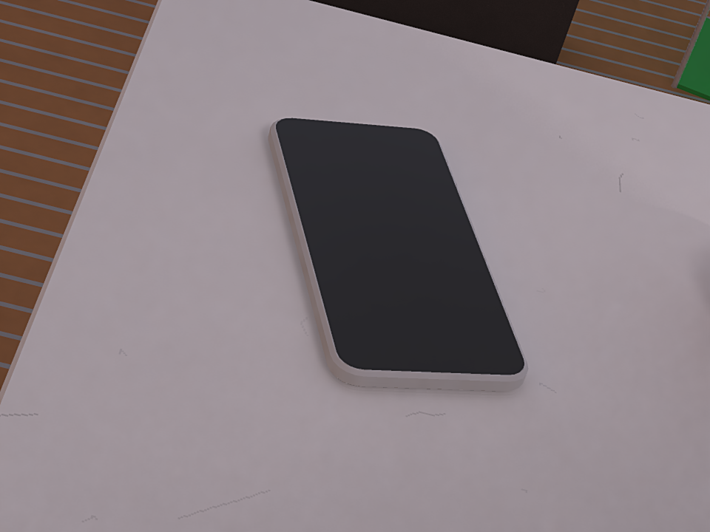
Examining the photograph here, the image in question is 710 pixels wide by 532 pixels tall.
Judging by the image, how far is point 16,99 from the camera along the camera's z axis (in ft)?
6.941

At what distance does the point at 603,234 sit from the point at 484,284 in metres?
0.087

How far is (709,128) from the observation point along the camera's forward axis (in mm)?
805

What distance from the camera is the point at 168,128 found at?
2.288 feet

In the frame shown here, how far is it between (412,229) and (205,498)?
174mm

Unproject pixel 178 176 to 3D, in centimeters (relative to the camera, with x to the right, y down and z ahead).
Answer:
(-7.2, -3.6, 67.2)

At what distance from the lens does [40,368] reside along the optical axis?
0.568 meters

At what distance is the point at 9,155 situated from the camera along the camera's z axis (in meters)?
2.021

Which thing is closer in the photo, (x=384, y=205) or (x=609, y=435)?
(x=609, y=435)

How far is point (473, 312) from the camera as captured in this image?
2.084ft

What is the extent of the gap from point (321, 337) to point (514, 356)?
0.074 meters

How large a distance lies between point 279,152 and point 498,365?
14.2 centimetres

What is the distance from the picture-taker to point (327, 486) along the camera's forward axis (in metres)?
0.556

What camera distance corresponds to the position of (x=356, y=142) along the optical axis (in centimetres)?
70.7

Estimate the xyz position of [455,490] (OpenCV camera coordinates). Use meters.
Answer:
(0.035, 0.078, 0.569)

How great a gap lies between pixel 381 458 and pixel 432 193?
155 millimetres

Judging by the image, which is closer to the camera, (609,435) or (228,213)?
(609,435)

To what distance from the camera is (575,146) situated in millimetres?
763

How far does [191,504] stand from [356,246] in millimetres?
153

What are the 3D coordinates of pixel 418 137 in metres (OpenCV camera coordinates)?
(0.028, -0.056, 0.722)
